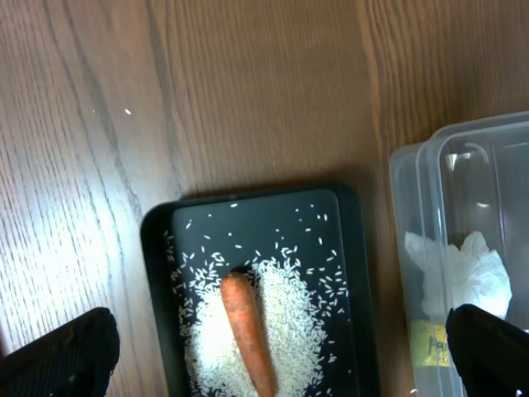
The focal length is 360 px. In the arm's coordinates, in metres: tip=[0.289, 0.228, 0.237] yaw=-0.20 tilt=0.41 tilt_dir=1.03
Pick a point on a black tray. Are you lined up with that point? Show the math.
Black tray: pixel (249, 216)
Going straight down, the gripper lands at: (241, 215)
Gap right in the image ~ 0.007 m
Gap up in the image ~ -0.001 m
Image right, in the arm's axes = (cos(yaw), sin(yaw)) = (cos(-0.20), sin(-0.20)) = (0.980, -0.199)
Image up, in the arm's axes = (-sin(yaw), cos(yaw)) = (0.199, 0.980)
Move = gap right * image right + gap up * image up = 0.007 * (0.980, -0.199) + (-0.001) * (0.199, 0.980) = (0.007, -0.002) m
Target = tip + move = (0.289, 0.228) + (0.007, -0.002) = (0.296, 0.226) m
Distance to move = sqrt(0.007**2 + (-0.002)**2) = 0.007 m
Lined up (within 0.02 m)? 0.007 < 0.02, so yes
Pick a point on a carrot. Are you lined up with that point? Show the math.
Carrot: pixel (237, 296)
Going straight down, the gripper lands at: (241, 215)
Gap right in the image ~ -0.006 m
Gap up in the image ~ -0.068 m
Image right, in the arm's axes = (cos(yaw), sin(yaw)) = (cos(-0.20), sin(-0.20)) = (0.980, -0.199)
Image up, in the arm's axes = (-sin(yaw), cos(yaw)) = (0.199, 0.980)
Move = gap right * image right + gap up * image up = -0.006 * (0.980, -0.199) + (-0.068) * (0.199, 0.980) = (-0.019, -0.065) m
Target = tip + move = (0.289, 0.228) + (-0.019, -0.065) = (0.270, 0.163) m
Distance to move = sqrt((-0.019)**2 + (-0.065)**2) = 0.068 m
Lined up (within 0.02 m)? 0.068 >= 0.02, so no
